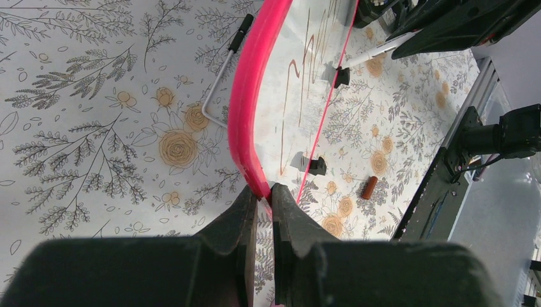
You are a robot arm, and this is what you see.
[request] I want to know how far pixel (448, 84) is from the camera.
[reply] 61.3 cm
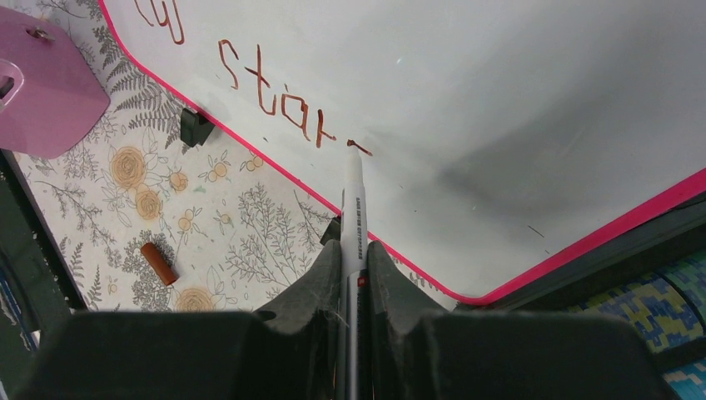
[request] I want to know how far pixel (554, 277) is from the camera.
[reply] 21.1 cm
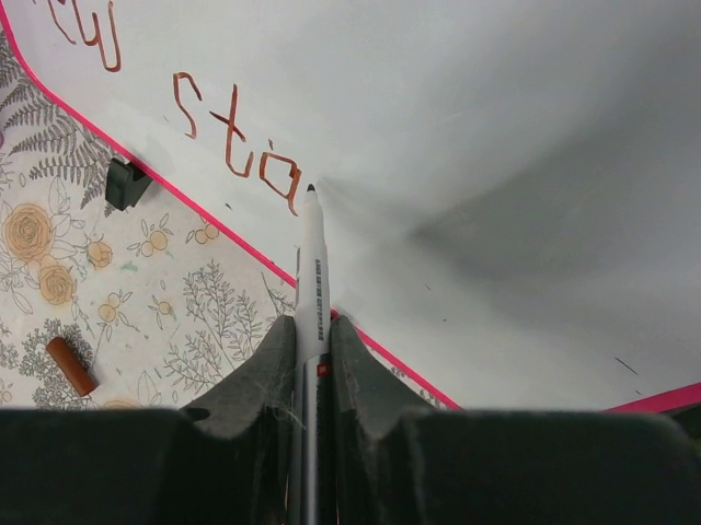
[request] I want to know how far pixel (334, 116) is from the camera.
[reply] 16.2 cm
